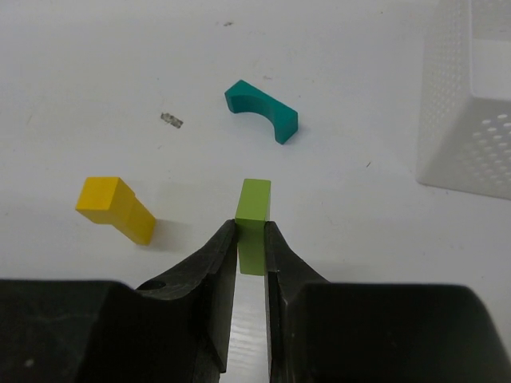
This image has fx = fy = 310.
The fingertips would draw even with the small grey scuff at column 168, row 117 after a forward move of 0.192 m.
The scene depth at the lime-green block at column 252, row 213 is 0.137 m.
Straight-line range from the fingertips to the yellow block at column 107, row 201: 0.109 m.
Aligning the TCP with the small grey scuff at column 168, row 117 requires a shift to the left.
